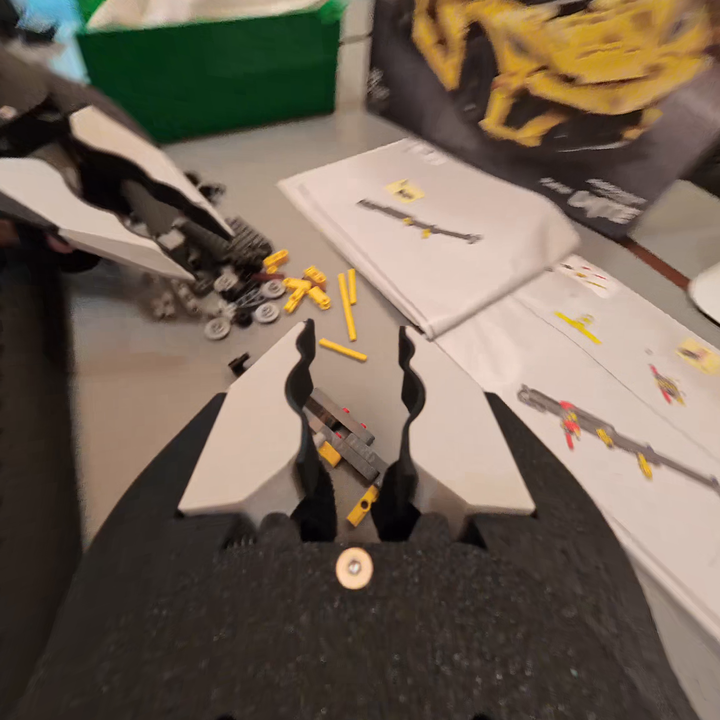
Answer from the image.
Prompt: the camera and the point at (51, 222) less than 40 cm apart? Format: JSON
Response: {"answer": true}

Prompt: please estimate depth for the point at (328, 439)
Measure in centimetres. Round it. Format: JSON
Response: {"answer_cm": 20}

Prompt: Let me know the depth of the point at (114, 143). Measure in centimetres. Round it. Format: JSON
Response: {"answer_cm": 18}

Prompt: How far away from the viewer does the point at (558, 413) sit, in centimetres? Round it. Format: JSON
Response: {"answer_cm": 21}

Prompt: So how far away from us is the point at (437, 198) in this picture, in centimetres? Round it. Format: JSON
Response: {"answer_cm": 33}

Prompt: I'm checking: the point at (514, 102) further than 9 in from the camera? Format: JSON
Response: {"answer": true}

